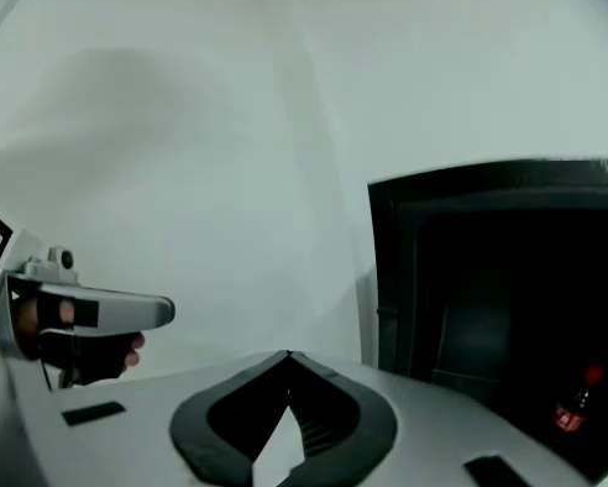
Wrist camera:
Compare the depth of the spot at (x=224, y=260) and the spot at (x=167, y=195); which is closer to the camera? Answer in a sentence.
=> The spot at (x=167, y=195) is closer.
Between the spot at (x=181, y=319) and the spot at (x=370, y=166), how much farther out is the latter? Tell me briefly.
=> Around 16.8 cm, I think.
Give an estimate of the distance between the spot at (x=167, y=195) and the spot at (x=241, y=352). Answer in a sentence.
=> It comes to 40.2 cm.
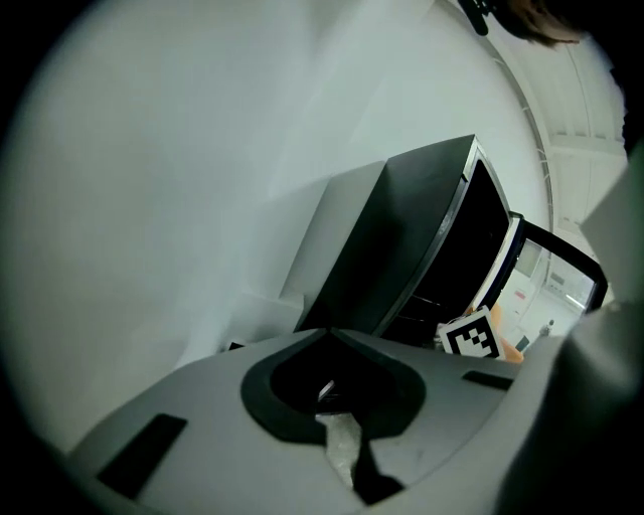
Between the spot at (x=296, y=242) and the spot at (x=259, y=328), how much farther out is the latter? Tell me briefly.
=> Around 7.9 cm, I think.
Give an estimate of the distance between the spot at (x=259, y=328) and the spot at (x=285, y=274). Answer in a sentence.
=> It comes to 28.2 cm.
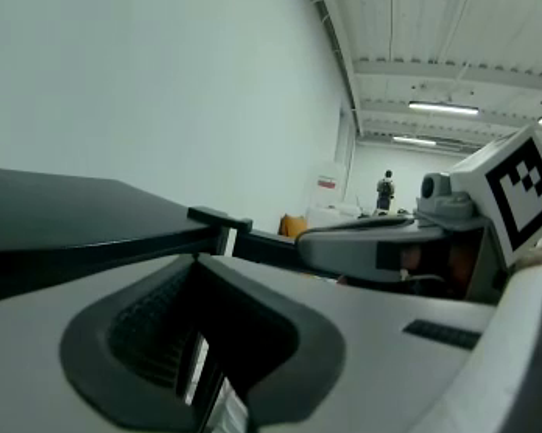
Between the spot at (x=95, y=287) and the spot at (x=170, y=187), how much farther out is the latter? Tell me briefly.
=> Around 64.2 cm, I think.
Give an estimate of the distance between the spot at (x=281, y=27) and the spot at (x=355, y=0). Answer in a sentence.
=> It comes to 136.7 cm.
